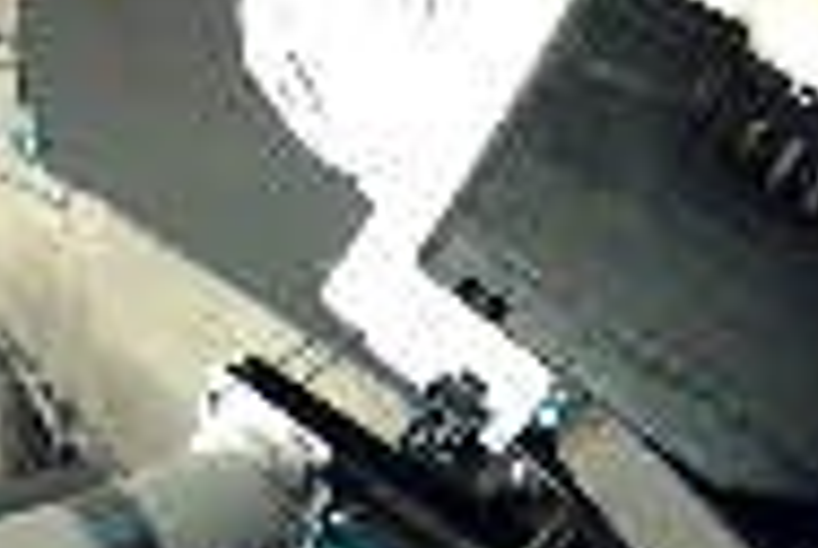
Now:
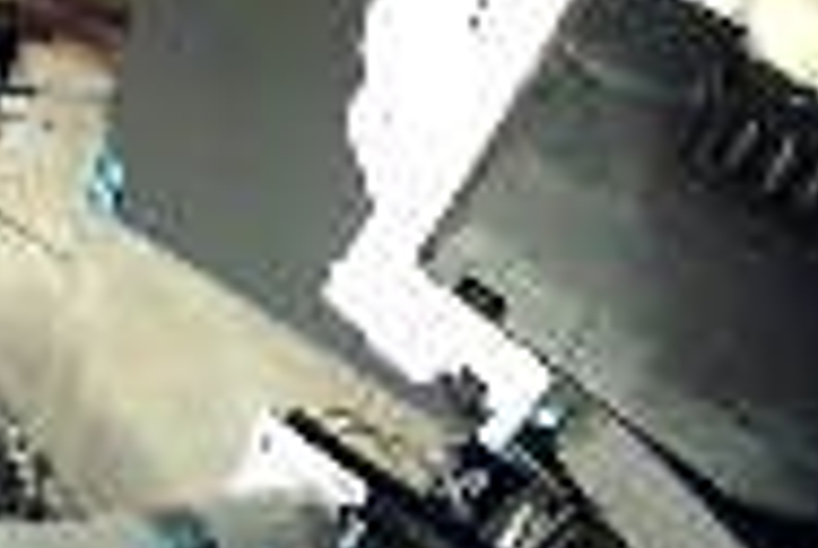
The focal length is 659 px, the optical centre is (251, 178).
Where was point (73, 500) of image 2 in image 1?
[99, 438]
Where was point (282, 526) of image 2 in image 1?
[245, 495]
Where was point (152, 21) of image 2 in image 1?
out of view
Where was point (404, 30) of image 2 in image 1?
out of view
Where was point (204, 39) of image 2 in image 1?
out of view
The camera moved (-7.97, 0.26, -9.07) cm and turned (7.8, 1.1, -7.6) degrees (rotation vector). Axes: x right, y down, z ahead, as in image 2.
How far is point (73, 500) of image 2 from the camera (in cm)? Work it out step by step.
Match in image 1: (99, 438)
Lens distortion: too large to triangulate
Depth ≈ 213.0 cm
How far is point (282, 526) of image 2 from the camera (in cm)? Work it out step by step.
Match in image 1: (245, 495)
Lens distortion: too large to triangulate
Depth ≈ 50.8 cm
